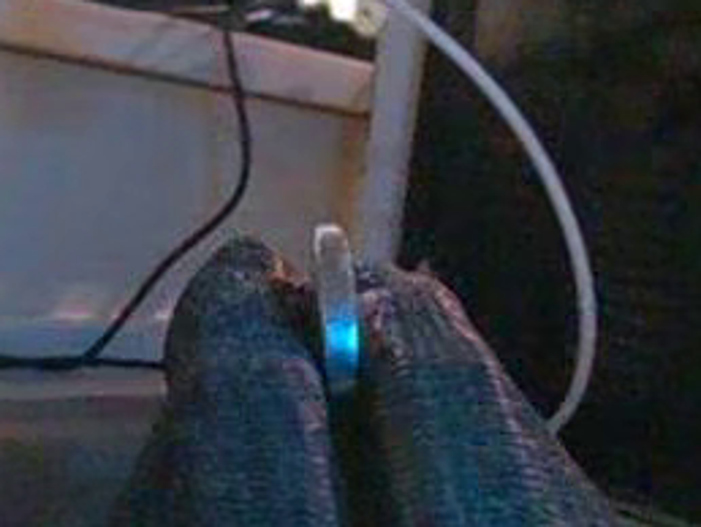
Checking: how far is the surface at (368, 332) from my camera right now? I need it in cm.
8
is the camera less than 5cm away from the surface at (433, 484)
Reply YES or NO.
NO.
depth from camera for the thin handle at (338, 319)
I need it in cm.
8
Q: distance between the surface at (251, 313) and the surface at (433, 484)? I need it in cm.
2
Can you tell if the surface at (346, 177) is more than 30cm away from the camera? Reply YES or NO.
YES.
Camera distance of the surface at (634, 338)? I need it in cm.
60
